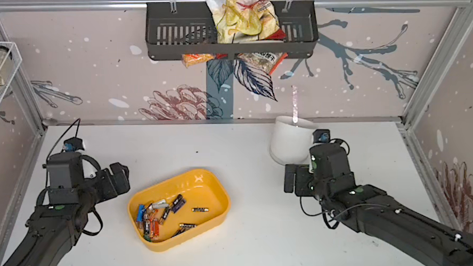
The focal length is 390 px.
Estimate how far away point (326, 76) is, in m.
1.183
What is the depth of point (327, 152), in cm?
70.5
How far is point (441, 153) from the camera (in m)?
1.127
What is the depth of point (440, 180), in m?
1.132
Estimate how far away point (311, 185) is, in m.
0.801
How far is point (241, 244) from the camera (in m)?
0.985
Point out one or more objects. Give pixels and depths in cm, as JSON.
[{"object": "black wire basket", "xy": [184, 33], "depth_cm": 108.4}]
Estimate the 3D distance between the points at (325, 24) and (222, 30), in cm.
33.7
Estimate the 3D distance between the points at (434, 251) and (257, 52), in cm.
57.5
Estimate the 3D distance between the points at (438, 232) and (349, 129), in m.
0.765
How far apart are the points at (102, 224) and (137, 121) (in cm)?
55.1
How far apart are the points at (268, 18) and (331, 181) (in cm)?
42.1
